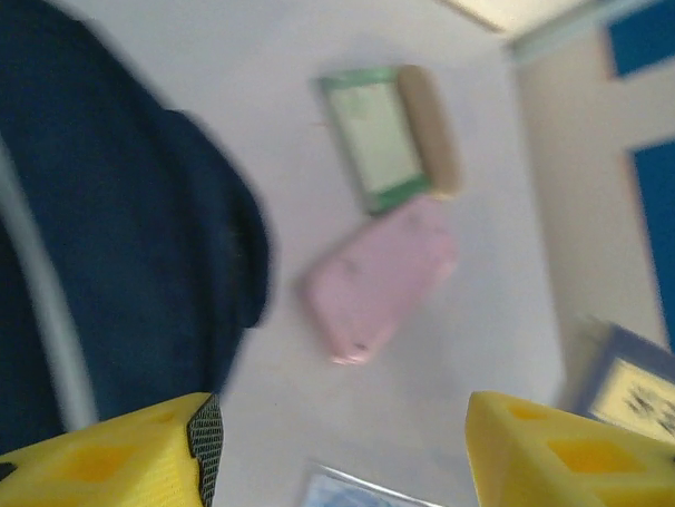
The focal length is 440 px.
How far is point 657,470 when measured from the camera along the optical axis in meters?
0.06

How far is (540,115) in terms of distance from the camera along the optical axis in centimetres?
77.6

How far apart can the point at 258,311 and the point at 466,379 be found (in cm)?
32.3

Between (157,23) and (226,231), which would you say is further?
(157,23)

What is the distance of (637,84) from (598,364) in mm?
650

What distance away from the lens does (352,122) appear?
43.2cm

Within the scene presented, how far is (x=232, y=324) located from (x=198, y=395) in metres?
0.18

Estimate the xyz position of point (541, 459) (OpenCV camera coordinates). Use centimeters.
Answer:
(3.0, 3.0, 6.4)

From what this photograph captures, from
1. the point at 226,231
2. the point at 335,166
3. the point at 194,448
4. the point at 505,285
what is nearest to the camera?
the point at 194,448

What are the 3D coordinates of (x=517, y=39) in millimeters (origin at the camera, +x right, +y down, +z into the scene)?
(318, -378, 767)

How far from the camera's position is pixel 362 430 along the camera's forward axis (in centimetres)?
40.1

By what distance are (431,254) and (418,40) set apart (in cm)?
29.4

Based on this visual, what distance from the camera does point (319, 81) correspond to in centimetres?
43.3

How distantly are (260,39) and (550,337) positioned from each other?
0.58m

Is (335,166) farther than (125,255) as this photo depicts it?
Yes

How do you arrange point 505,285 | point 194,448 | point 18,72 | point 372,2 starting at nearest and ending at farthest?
point 194,448, point 18,72, point 372,2, point 505,285

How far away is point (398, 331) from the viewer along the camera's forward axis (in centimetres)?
45.2

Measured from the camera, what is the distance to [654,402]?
8.43 inches

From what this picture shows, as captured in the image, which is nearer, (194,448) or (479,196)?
(194,448)

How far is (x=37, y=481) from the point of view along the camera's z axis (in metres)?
0.06

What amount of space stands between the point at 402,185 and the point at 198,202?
0.27m

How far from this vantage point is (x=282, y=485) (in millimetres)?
340

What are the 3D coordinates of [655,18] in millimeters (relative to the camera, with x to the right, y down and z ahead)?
(474, -350, 647)
